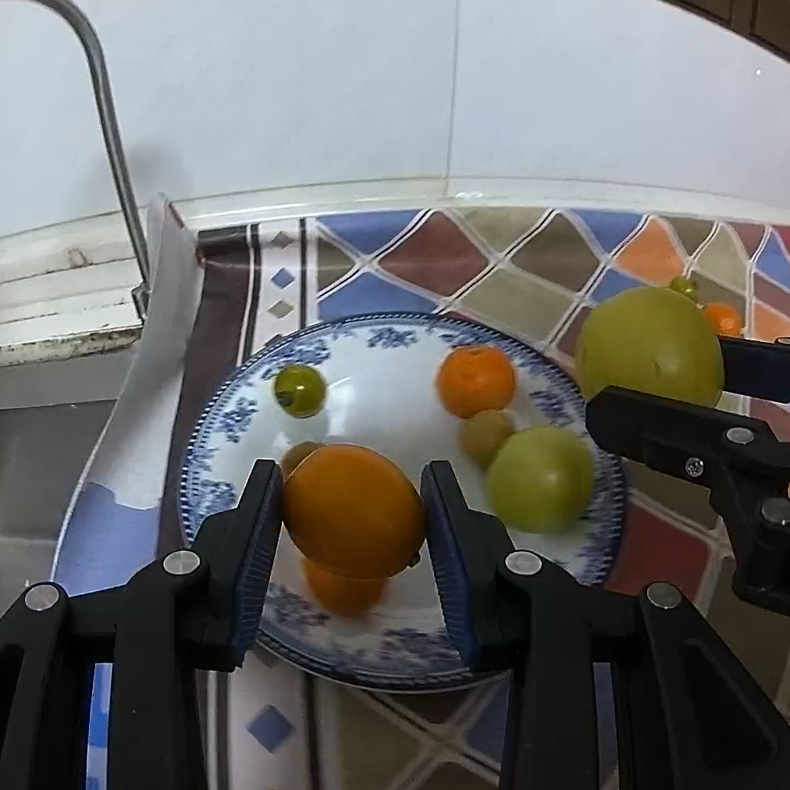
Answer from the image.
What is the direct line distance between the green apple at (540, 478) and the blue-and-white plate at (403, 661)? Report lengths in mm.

89 millimeters

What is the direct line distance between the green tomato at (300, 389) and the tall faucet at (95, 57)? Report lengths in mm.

199 millimeters

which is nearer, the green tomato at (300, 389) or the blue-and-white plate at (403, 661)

the blue-and-white plate

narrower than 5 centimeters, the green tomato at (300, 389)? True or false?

true

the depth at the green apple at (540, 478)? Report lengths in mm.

177 millimeters

